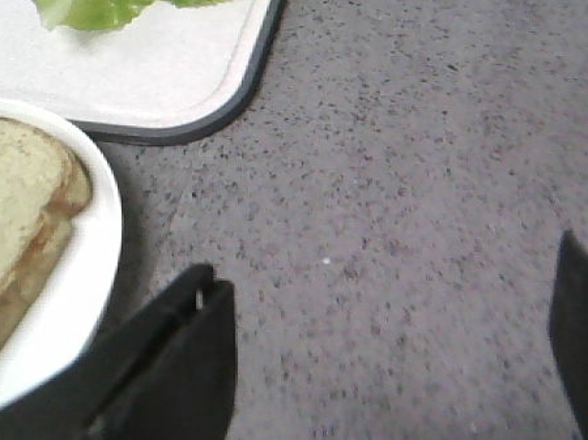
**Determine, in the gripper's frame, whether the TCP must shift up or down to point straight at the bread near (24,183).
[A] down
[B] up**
A

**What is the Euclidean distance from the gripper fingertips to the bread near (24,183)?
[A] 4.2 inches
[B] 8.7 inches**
B

